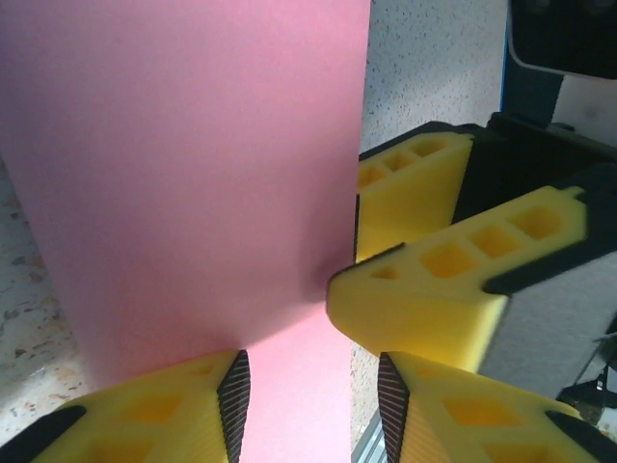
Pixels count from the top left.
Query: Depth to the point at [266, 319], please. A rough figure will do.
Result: 10 centimeters
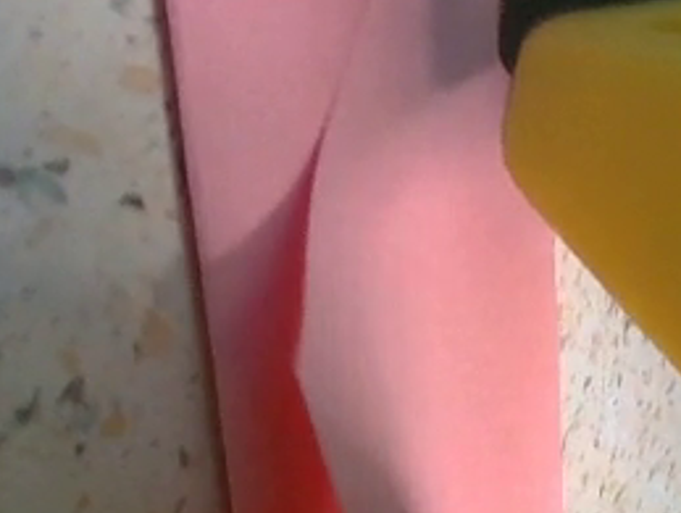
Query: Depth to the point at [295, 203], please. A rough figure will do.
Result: 9 centimeters
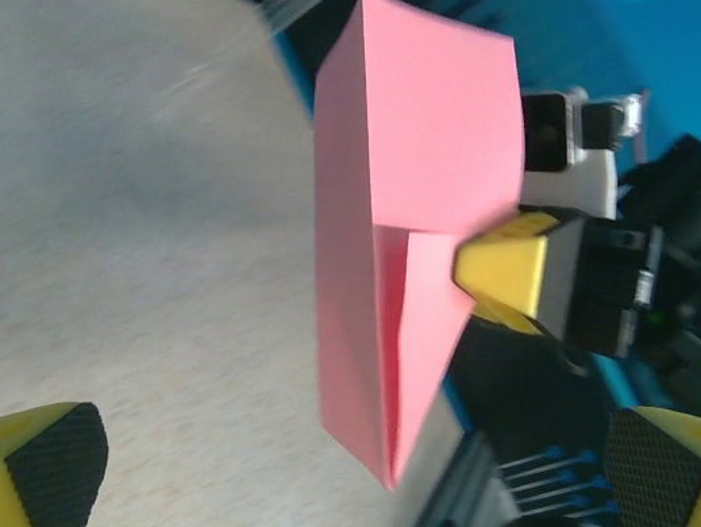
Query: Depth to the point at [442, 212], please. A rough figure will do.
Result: 22 centimeters
